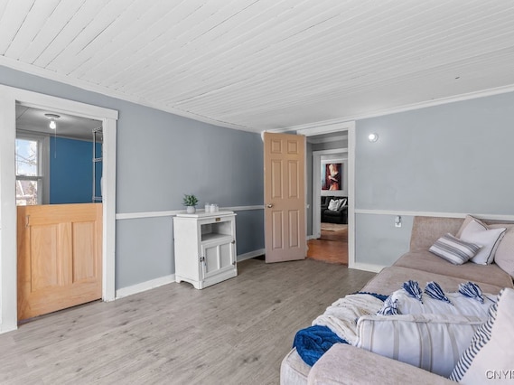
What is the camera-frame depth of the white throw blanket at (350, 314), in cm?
122.3
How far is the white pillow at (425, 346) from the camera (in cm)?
82.4
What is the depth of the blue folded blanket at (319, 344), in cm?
102.7
